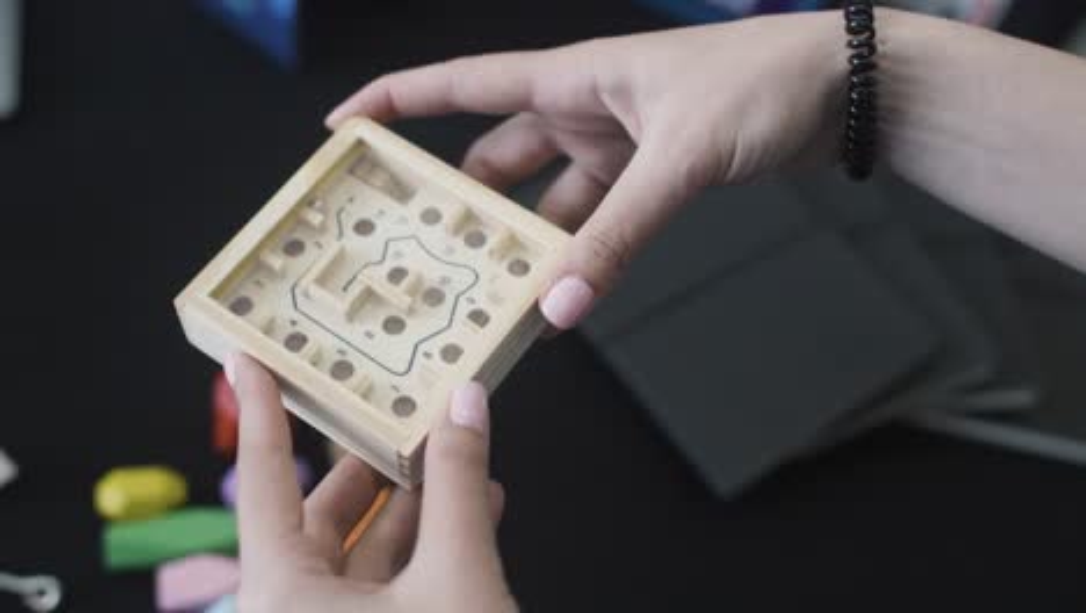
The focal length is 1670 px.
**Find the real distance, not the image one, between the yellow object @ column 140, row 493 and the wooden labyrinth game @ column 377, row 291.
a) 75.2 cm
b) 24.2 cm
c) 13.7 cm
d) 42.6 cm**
c) 13.7 cm

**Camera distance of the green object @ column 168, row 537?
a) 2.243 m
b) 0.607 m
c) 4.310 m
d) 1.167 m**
b) 0.607 m

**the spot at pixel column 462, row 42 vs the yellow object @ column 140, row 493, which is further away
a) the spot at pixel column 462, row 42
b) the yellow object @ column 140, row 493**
a) the spot at pixel column 462, row 42

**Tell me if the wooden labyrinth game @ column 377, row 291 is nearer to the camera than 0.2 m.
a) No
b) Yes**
a) No

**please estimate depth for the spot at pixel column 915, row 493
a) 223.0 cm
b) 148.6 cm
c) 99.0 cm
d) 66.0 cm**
d) 66.0 cm

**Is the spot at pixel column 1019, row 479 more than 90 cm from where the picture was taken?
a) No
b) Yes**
a) No

